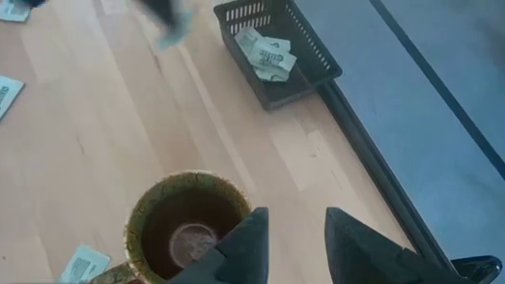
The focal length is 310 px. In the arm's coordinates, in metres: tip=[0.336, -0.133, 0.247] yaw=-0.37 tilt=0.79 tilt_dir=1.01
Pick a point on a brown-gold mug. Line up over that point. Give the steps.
Brown-gold mug: at (191, 208)
Going straight down, the gripper lands at: (225, 280)
Offset right in the image ≈ -0.041 m
Offset up in the image ≈ 0.064 m
Image right, in the arm's axes = (cos(yaw), sin(yaw)) = (cos(-0.37), sin(-0.37)) = (0.932, -0.362)
Image up, in the arm's axes = (-sin(yaw), cos(yaw)) = (0.362, 0.932)
Move = offset right × image right + offset up × image up = -0.041 × (0.932, -0.362) + 0.064 × (0.362, 0.932) = (-0.015, 0.074) m
Goal = tip + move = (0.336, -0.133) + (-0.015, 0.074) = (0.321, -0.059) m
Length of the move = √((-0.015)² + 0.074²) = 0.076 m
Lined up before moving (within 0.02 m)? 0.076 ≥ 0.02, so no
